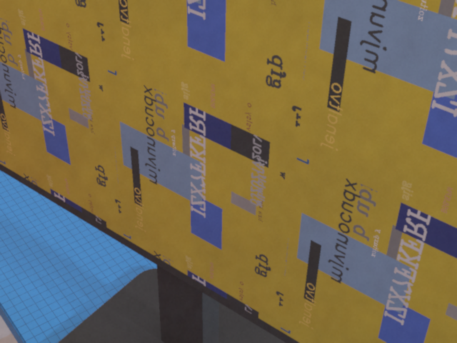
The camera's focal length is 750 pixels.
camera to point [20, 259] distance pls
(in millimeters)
874 millimeters
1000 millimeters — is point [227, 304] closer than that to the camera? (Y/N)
Y
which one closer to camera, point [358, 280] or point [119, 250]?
point [358, 280]
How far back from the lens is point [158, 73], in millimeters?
547 millimeters
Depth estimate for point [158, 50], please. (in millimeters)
534 millimeters
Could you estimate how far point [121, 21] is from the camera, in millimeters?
543 millimeters
